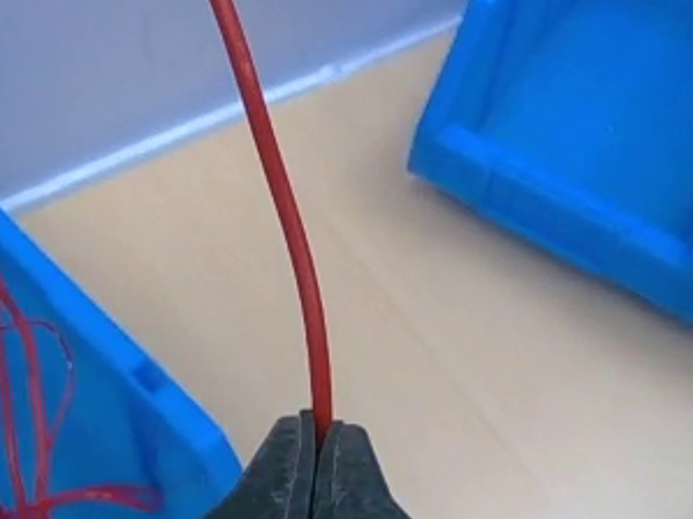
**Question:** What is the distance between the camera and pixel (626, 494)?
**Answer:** about 40.2 cm

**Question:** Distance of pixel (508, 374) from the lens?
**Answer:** about 43.2 cm

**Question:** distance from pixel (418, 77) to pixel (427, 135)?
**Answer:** about 10.9 cm

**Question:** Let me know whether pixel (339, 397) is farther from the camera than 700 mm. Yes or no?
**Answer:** no

